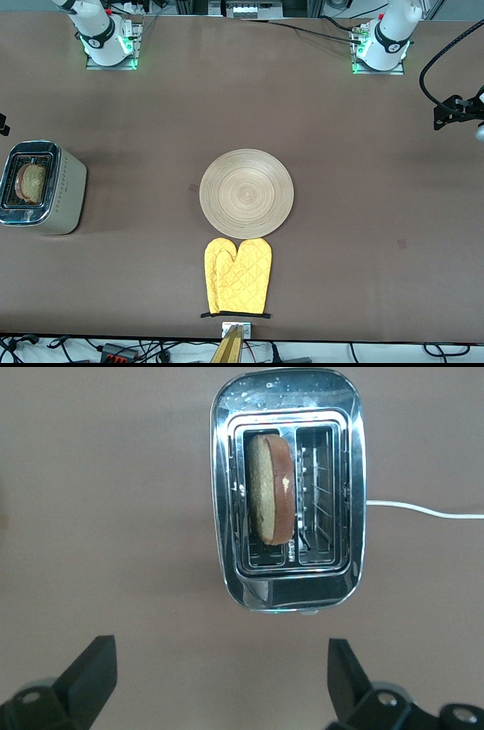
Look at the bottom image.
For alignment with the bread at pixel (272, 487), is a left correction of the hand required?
No.
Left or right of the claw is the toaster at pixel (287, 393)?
Right.
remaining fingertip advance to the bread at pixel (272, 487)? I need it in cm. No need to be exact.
16 cm.
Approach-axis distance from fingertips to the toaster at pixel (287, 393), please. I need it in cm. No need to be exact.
20 cm.
